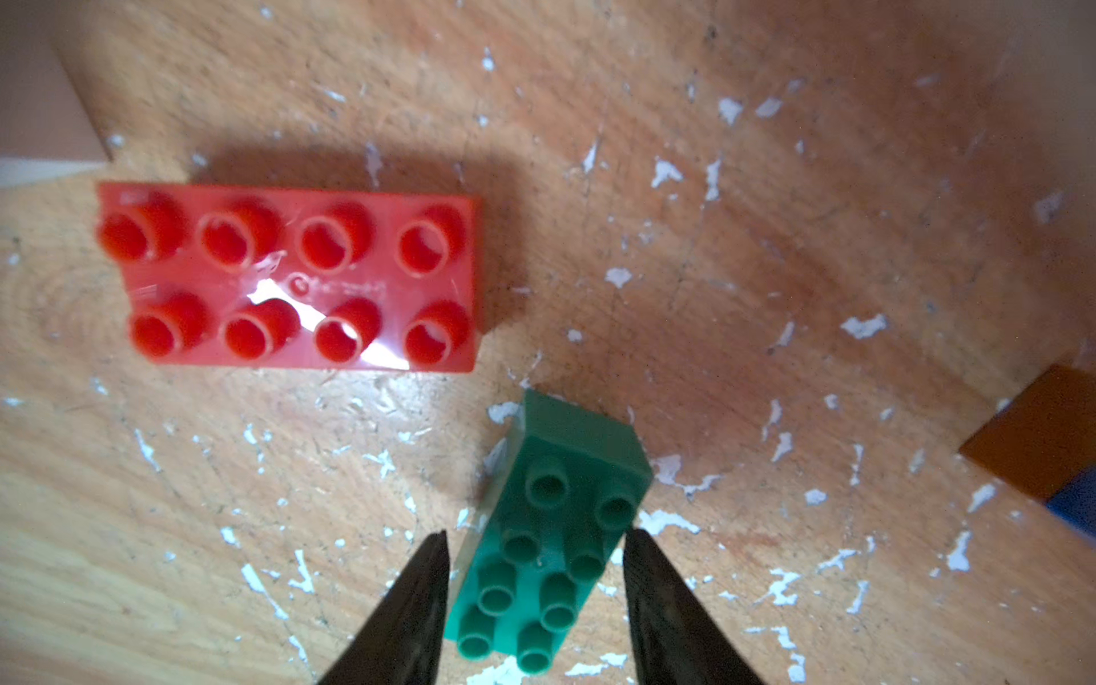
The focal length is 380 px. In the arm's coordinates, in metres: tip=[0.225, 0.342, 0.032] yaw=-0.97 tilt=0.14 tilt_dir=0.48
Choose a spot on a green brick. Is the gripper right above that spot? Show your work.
Green brick: at (572, 476)
Going straight down, the gripper lands at: (539, 552)
Gap right in the image: about 0.006 m
Gap up in the image: about 0.023 m
Image right, in the arm's axes = (cos(yaw), sin(yaw)) = (cos(-0.97), sin(-0.97)) = (0.565, -0.825)
Image up, in the arm's axes = (-sin(yaw), cos(yaw)) = (0.825, 0.565)
Move = gap right * image right + gap up * image up = 0.006 * (0.565, -0.825) + 0.023 * (0.825, 0.565) = (0.022, 0.008) m
Goal = tip + move = (0.225, 0.342) + (0.022, 0.008) = (0.247, 0.350) m
Distance to move = sqrt(0.022^2 + 0.008^2) = 0.023 m
Lined up (within 0.02 m)? 0.023 >= 0.02, so no
